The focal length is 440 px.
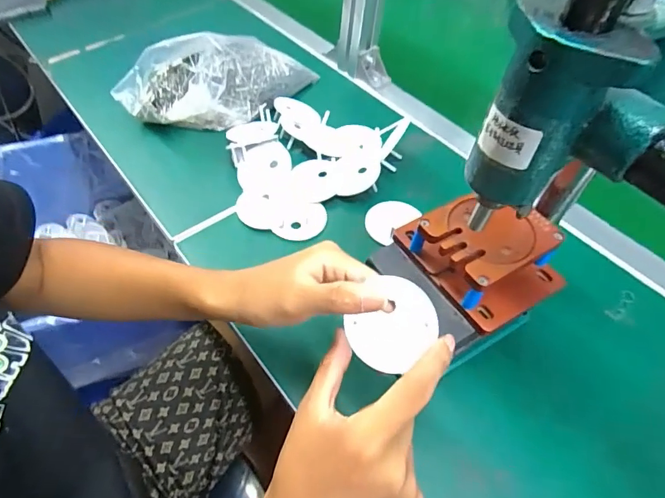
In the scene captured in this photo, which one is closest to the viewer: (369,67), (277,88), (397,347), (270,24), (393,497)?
(393,497)

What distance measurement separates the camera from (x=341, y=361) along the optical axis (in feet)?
0.98

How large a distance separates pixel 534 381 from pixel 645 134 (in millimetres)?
240

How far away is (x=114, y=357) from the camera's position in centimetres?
64.7

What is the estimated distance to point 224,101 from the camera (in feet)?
1.85

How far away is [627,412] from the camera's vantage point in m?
0.38

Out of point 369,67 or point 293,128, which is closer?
point 293,128

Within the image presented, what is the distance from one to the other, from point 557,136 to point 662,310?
1.029ft

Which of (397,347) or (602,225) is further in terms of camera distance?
(602,225)

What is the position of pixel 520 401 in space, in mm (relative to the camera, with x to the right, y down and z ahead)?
(155, 127, 382)

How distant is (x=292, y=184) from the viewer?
0.49 metres

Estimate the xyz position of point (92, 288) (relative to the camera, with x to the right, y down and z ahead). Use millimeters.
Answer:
(-210, 35, 365)

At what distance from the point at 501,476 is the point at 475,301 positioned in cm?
13.7

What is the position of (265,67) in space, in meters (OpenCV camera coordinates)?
(-0.093, -0.249, 0.598)

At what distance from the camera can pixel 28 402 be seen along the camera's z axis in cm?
29.9

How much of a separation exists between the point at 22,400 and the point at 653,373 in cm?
50.5

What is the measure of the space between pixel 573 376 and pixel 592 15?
11.77 inches

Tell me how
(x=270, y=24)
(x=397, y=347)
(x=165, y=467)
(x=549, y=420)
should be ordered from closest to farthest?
(x=397, y=347) < (x=549, y=420) < (x=165, y=467) < (x=270, y=24)

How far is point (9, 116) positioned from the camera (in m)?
0.97

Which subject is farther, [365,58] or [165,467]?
[365,58]

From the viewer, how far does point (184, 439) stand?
48.8cm

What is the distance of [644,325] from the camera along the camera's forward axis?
1.416 feet

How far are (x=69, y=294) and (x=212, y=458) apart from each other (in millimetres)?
264
